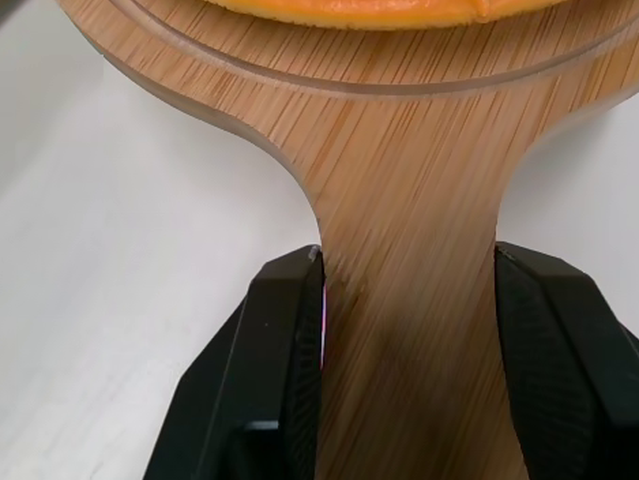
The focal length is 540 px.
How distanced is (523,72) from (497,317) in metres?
0.048

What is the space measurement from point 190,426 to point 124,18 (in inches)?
3.54

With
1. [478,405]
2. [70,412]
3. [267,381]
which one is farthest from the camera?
[70,412]

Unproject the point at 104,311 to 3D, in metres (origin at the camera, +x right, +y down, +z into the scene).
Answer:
(-0.068, 0.022, 0.177)

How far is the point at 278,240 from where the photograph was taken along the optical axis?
183 millimetres

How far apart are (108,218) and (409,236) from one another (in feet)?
0.408

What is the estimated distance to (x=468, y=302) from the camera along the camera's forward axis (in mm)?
92

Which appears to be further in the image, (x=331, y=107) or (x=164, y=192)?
(x=164, y=192)

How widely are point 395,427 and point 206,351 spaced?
3.7 cm

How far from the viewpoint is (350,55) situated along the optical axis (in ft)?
0.344

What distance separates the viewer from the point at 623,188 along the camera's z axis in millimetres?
184

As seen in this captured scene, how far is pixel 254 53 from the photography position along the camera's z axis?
0.107 meters

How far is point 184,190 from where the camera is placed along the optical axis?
18.8 cm

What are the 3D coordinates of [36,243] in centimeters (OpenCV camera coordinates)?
(-9.2, 0.1, 18.2)

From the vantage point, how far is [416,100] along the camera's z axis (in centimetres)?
10.3

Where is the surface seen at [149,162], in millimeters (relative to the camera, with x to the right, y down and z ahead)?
(-59, -27, 190)

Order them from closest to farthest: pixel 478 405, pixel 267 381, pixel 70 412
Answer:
pixel 267 381, pixel 478 405, pixel 70 412

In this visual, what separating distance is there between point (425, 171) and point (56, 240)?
13.6 centimetres

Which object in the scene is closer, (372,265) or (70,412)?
(372,265)

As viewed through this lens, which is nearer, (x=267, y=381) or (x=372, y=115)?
(x=267, y=381)

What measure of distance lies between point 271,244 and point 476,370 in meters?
0.104

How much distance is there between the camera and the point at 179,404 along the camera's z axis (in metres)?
0.065

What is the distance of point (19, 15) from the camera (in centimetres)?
20.2
